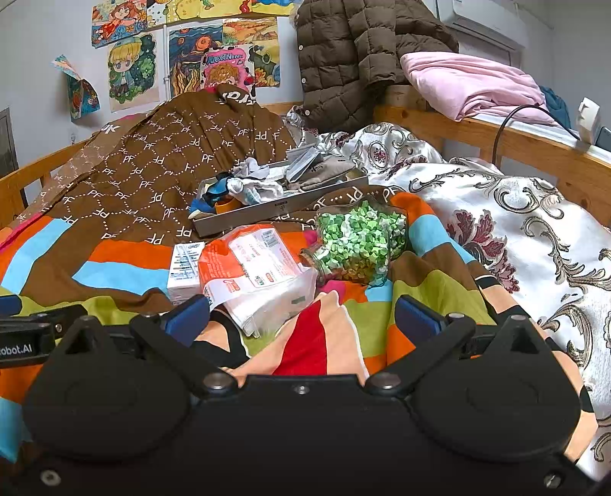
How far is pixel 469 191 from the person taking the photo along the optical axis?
395 millimetres

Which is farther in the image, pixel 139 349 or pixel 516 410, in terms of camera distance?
pixel 139 349

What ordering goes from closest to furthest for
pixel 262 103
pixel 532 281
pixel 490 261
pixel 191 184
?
pixel 532 281, pixel 490 261, pixel 191 184, pixel 262 103

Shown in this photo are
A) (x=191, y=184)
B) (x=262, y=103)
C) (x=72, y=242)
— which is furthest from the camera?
(x=262, y=103)

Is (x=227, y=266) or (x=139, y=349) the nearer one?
(x=139, y=349)

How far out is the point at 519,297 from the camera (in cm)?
27.0

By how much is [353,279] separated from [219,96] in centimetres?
91.2

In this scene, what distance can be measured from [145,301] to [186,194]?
0.398 metres

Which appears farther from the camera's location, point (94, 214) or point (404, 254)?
point (94, 214)

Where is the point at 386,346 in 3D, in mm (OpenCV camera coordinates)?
(87, 118, 281)

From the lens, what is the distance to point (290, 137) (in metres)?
0.800

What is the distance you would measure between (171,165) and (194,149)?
0.090m

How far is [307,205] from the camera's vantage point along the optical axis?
1.772ft

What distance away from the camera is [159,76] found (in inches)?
41.20

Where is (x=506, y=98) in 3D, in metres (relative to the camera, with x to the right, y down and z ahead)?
(0.490, -0.338, 0.504)

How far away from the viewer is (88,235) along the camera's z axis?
0.425 metres

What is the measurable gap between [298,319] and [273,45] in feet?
4.216

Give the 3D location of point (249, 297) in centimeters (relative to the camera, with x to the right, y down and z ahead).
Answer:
(-6.2, 6.8, 30.8)

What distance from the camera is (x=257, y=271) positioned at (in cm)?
35.3

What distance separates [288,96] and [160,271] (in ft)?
3.673

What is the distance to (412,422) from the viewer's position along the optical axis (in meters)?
0.042

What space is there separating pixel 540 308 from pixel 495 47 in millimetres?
2042

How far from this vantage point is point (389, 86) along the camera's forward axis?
77.1 cm
